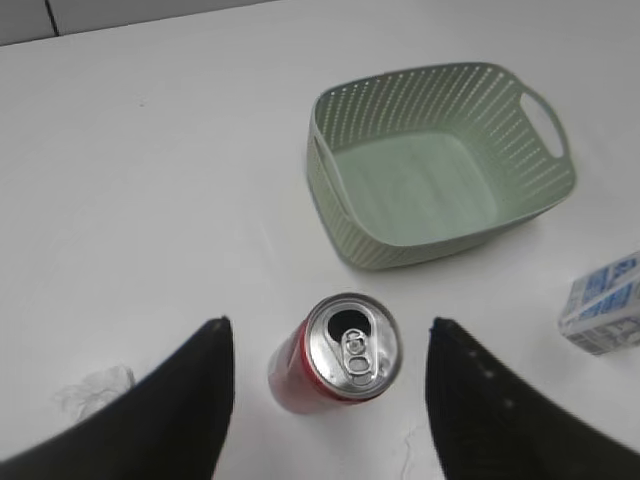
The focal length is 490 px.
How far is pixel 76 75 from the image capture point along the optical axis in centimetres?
44.7

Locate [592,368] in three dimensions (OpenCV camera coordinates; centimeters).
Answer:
(23.8, 12.7, 43.5)

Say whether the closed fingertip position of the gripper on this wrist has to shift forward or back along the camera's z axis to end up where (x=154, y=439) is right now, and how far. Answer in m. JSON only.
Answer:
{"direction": "back", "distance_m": 0.050}

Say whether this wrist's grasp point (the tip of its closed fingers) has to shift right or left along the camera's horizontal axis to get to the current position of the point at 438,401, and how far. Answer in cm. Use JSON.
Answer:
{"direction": "right", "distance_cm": 2.4}

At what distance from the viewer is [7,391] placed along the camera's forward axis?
333 mm

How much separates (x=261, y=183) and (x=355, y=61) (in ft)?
0.613

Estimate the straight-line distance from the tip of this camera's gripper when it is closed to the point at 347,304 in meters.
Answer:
0.142

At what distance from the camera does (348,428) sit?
370 mm

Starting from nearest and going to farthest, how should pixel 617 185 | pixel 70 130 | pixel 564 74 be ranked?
pixel 70 130 → pixel 617 185 → pixel 564 74

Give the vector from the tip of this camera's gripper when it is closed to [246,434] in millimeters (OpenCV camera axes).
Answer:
(-55, 119, 233)

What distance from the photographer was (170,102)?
457mm

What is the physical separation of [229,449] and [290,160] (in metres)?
0.247

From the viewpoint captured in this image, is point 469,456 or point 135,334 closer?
point 469,456

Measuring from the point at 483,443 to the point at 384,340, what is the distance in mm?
175

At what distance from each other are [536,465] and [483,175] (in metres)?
0.454

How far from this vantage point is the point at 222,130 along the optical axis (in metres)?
0.457

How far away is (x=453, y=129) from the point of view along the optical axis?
500 mm

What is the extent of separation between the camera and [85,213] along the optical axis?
396 millimetres

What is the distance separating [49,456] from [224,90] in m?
0.445

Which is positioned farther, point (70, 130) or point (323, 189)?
point (70, 130)

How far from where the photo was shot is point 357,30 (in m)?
0.550

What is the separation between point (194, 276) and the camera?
1.289 ft

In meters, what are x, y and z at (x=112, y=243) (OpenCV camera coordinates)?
(-0.164, 0.016, 0.390)

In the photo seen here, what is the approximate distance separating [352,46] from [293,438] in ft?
1.298

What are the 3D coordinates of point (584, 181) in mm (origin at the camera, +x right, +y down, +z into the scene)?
(280, -44, 526)

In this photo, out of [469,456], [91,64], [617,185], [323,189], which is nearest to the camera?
[469,456]
